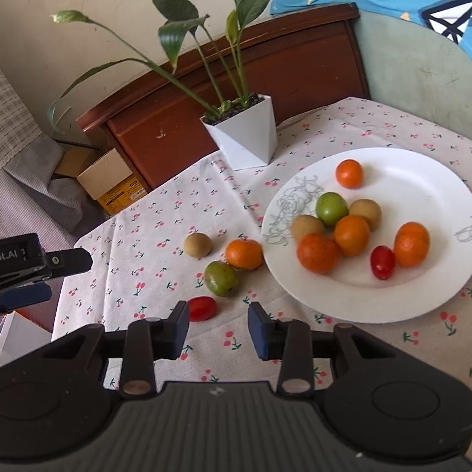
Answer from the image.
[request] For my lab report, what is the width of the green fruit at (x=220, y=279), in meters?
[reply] 0.032 meters
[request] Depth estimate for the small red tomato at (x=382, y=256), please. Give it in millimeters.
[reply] 165 millimeters
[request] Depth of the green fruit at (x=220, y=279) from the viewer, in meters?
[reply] 0.222 meters
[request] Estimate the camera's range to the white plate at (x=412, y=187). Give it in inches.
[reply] 8.1 inches
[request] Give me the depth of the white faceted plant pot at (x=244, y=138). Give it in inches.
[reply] 12.8 inches
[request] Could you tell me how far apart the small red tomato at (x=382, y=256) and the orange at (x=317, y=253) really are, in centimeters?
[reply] 4.8 centimeters
